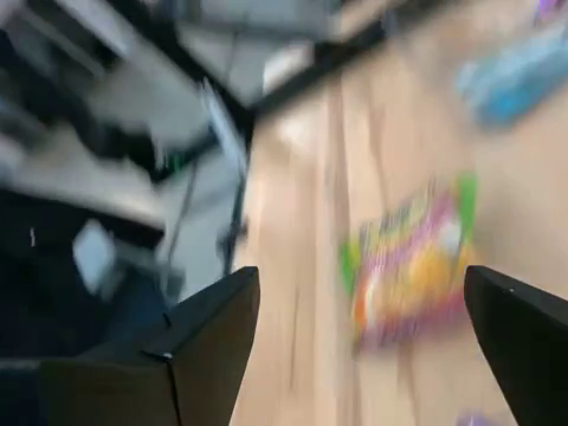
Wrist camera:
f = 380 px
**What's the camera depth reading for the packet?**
Depth: 0.283 m.

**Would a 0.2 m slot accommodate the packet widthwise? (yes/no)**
Yes.

